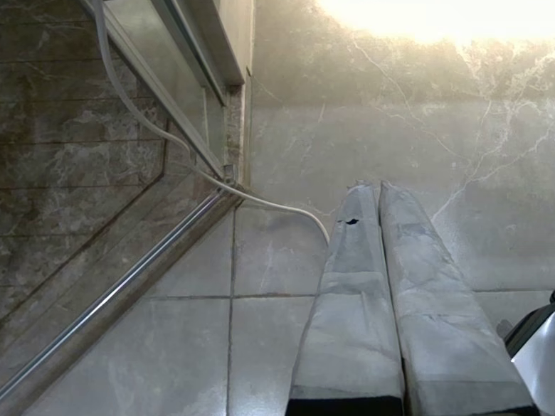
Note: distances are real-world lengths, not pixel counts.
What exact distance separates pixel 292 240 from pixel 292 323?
0.403 ft

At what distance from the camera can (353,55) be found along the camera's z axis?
76.5 cm

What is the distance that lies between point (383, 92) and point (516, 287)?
0.366m

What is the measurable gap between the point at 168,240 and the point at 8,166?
0.956ft

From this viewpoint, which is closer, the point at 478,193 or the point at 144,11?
the point at 144,11

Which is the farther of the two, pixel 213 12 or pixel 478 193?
pixel 478 193

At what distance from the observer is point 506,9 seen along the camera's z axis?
0.753 meters

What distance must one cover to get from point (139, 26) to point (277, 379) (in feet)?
1.529

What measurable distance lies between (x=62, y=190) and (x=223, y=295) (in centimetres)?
29.4

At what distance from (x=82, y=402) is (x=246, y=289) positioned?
0.267 metres

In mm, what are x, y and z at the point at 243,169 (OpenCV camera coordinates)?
(-49, -58, 713)

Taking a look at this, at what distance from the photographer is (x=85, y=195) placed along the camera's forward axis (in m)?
0.736

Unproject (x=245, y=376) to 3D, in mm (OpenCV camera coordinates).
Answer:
(-44, 235, 650)

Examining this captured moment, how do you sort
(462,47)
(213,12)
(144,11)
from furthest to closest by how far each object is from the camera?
1. (462,47)
2. (213,12)
3. (144,11)

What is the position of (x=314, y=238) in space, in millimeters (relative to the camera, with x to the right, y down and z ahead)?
(57, 45, 692)

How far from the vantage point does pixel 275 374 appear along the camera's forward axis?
2.118 feet

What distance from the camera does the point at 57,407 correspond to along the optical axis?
0.669 metres

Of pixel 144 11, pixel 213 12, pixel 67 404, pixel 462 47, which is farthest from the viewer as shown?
pixel 462 47

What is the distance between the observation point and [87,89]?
79.3 centimetres

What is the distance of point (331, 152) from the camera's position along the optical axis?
0.725 meters

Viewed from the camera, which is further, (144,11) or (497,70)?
(497,70)

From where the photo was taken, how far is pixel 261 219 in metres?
0.710

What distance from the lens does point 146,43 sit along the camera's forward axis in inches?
17.71
